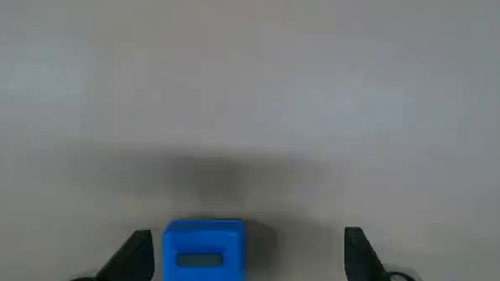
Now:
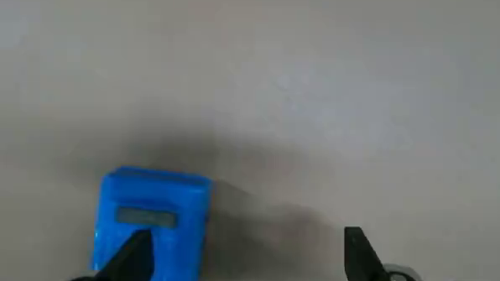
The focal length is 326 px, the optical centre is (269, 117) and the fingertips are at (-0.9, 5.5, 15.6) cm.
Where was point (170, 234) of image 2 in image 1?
[218, 270]
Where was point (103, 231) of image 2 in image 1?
[169, 278]
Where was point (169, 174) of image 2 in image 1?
[210, 220]
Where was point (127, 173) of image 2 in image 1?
[179, 226]
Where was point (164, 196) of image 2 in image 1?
[209, 241]
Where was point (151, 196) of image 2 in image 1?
[200, 243]
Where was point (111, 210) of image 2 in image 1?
[172, 258]
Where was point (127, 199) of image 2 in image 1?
[182, 247]
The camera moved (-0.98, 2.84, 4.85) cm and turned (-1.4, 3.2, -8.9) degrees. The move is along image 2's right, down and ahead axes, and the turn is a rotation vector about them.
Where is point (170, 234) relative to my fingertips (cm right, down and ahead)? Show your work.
Same point in image 1: (218, 270)
Lens distortion: small
Corrected for the turn = (218, 270) rotated by (1.4, -3.2, 8.9) degrees = (177, 251)
Parallax in y = 251 - 234 = 17 px
Pixels from centre = 251 - 117 = 134 px
Depth = (focal length * move down - pixels from centre * move ahead) / parallax = (326 * 2.84 - 134 * 4.85) / 17 = (925.84 - 649.9) / 17 = 275.94 / 17 = 16.2 cm
Right of the camera = (x - centre x) * depth / focal length = (170 - 269) * 16.2 / 326 = -4.9 cm
Down from the camera = (y - centre y) * depth / focal length = (234 - 117) * 16.2 / 326 = 5.8 cm
From the fingertips = (right, down, depth) - fingertips = (-4.9, 5.8, 16.2) - (-0.9, 5.5, 15.6) = (-4.0, 0.3, 0.6) cm
Between the fingers? maybe
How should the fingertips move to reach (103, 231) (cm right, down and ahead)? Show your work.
Same point in image 1: (169, 278)
Lens distortion: small
Corrected for the turn = (169, 278) rotated by (1.4, -3.2, 8.9) degrees = (126, 253)
Parallax in x = 126 - 103 = 23 px
Pixels from centre = 126 - 269 = -143 px
Depth = (focal length * move right - pixels from centre * move ahead) / parallax = (326 * (-0.98) - (-143) * 4.85) / 23 = (-319.48 - (-693.55)) / 23 = 374.07 / 23 = 16.3 cm
Right of the camera = (x - centre x) * depth / focal length = (103 - 269) * 16.3 / 326 = -8.3 cm
Down from the camera = (y - centre y) * depth / focal length = (231 - 117) * 16.3 / 326 = 5.7 cm
From the fingertips = (right, down, depth) - fingertips = (-8.3, 5.7, 16.3) - (-0.9, 5.5, 15.6) = (-7.4, 0.2, 0.7) cm
Between the fingers? no
